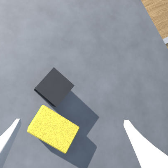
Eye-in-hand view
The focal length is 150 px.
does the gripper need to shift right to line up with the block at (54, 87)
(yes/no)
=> no
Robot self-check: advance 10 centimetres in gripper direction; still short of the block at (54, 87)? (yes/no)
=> yes
